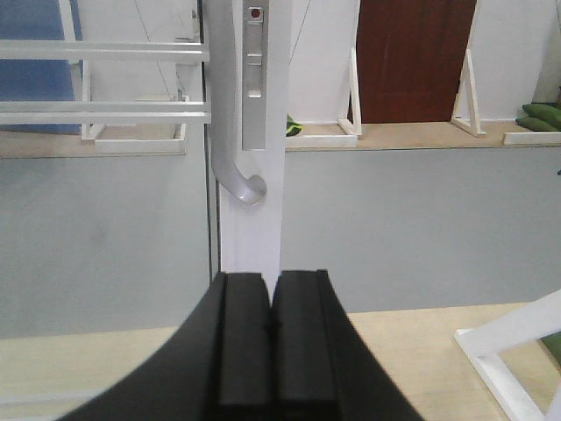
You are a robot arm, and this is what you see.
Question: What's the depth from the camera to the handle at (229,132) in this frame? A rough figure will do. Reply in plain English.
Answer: The handle at (229,132) is at a depth of 44cm.

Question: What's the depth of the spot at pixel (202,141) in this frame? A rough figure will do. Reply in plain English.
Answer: The spot at pixel (202,141) is at a depth of 51cm.

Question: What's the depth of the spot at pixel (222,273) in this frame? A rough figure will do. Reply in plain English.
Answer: The spot at pixel (222,273) is at a depth of 12cm.

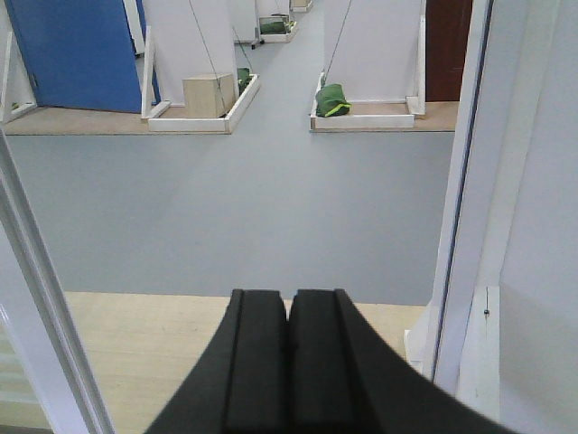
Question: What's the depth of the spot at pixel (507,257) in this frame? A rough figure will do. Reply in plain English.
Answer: The spot at pixel (507,257) is at a depth of 58cm.

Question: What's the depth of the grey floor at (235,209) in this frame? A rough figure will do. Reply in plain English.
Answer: The grey floor at (235,209) is at a depth of 200cm.

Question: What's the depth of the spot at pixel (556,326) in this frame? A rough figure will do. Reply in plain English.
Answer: The spot at pixel (556,326) is at a depth of 59cm.

